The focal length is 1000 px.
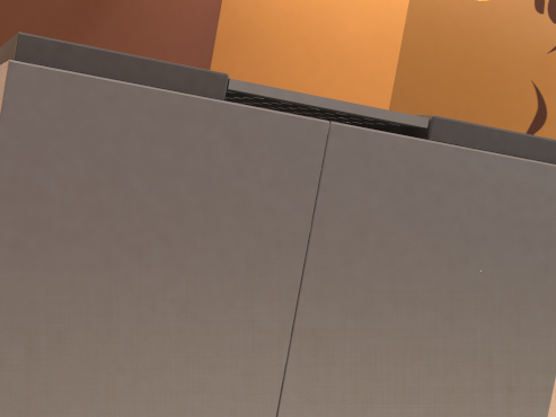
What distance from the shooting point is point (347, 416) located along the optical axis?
442 mm

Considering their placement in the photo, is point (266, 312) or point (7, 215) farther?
point (266, 312)

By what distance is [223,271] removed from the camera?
1.37 ft

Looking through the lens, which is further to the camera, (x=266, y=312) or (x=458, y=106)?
(x=458, y=106)

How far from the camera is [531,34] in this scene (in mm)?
6814

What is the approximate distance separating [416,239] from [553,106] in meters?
6.57

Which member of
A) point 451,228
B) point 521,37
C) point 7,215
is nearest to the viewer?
point 7,215

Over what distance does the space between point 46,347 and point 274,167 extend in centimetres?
12

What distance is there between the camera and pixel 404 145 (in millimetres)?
437

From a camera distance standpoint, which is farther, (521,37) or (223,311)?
(521,37)

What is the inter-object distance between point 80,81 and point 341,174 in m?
0.12

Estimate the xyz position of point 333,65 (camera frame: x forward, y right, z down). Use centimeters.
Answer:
(742, 40, -105)

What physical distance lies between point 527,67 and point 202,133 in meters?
6.70

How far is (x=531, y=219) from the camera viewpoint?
46 centimetres

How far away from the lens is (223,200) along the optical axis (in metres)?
0.41

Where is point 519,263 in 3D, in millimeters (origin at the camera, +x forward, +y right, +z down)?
(462, 110, 25)

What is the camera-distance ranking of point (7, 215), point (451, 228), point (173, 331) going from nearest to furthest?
point (7, 215), point (173, 331), point (451, 228)

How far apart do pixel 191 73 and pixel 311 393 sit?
147 millimetres

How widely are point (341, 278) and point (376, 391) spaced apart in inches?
2.1

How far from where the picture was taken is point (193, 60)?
25.0 feet

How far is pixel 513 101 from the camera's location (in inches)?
270

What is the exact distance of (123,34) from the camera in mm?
6706

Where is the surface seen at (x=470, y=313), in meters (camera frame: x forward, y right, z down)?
(0.46, 0.09, 0.05)
